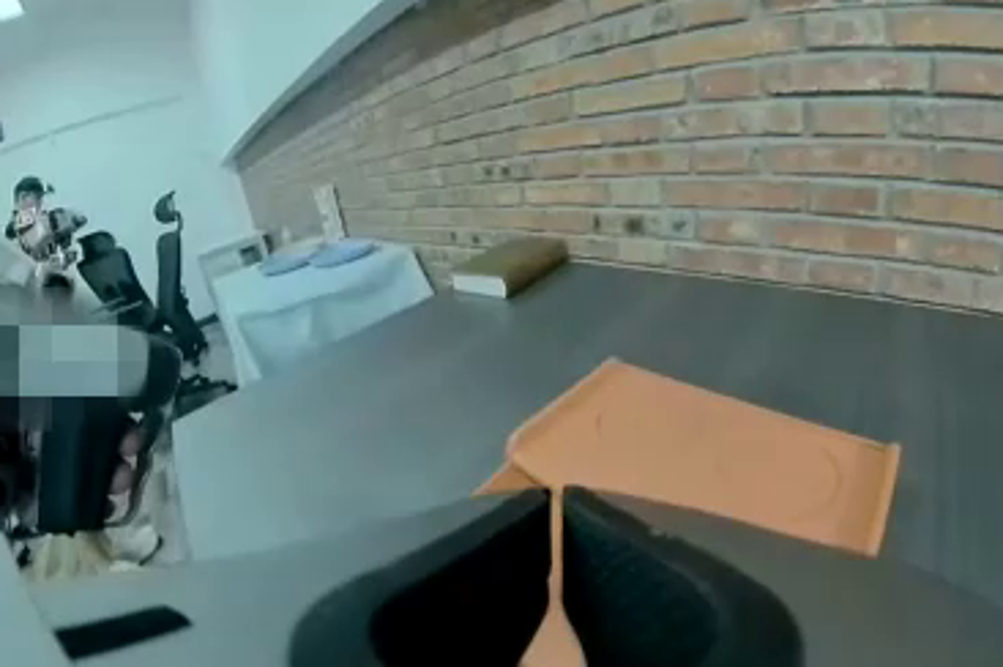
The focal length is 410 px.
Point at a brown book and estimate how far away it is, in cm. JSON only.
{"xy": [506, 266], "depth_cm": 77.7}
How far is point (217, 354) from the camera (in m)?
2.351
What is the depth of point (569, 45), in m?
0.694
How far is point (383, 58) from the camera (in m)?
1.059
